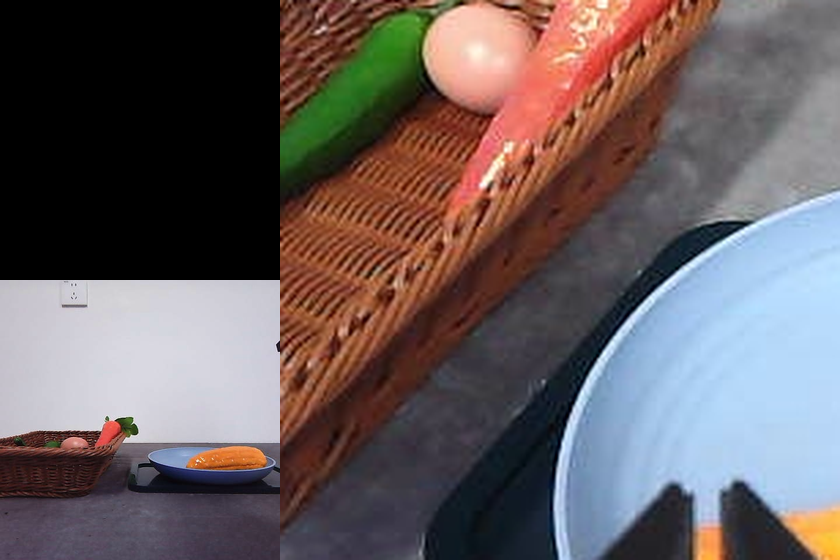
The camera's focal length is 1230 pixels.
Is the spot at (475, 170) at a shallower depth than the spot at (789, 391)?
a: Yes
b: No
b

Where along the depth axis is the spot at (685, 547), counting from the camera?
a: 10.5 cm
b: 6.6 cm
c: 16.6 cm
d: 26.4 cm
a

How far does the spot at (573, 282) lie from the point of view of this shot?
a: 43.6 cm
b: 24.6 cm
a

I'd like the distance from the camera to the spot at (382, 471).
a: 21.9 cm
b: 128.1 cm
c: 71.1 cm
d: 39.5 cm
d

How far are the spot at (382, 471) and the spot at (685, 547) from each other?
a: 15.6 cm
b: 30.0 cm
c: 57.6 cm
b

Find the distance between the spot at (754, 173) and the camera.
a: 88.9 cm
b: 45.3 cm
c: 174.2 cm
b

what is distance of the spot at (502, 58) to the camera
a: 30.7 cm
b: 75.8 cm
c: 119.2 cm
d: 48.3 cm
d

